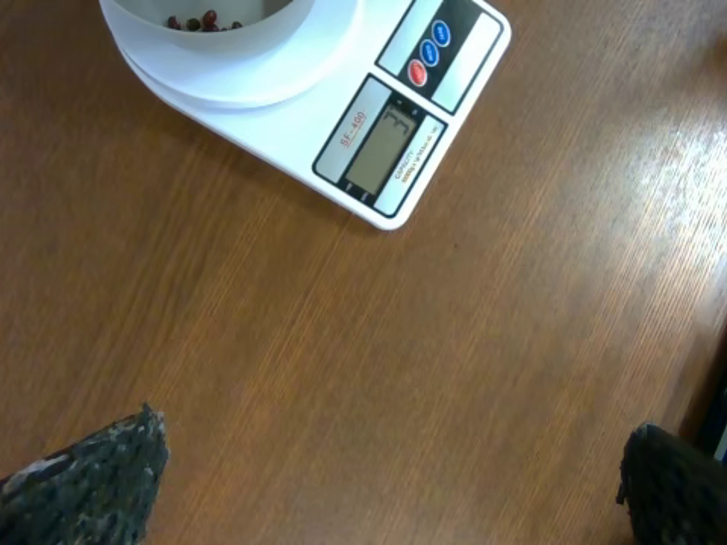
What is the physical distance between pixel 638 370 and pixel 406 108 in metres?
0.22

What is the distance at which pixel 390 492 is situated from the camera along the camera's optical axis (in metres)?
0.29

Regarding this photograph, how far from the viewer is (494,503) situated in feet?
0.96

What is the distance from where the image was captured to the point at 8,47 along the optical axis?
311mm

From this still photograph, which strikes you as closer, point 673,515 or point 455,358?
point 673,515

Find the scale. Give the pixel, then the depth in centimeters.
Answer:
(388, 144), 28.8 centimeters

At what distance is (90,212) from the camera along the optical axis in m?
0.30

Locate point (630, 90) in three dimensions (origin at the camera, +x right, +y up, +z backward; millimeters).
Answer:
(176, 120, -309)

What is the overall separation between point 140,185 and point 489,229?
0.21 metres

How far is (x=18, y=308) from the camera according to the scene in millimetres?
300

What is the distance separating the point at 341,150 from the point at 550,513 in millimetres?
252

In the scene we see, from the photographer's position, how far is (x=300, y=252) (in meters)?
0.30

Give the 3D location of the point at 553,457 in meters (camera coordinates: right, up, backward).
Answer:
(0.117, -0.114, -0.293)

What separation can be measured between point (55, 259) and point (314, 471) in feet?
0.65

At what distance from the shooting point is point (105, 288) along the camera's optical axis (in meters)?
0.30

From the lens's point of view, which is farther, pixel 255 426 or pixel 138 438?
pixel 255 426

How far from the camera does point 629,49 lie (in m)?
0.31
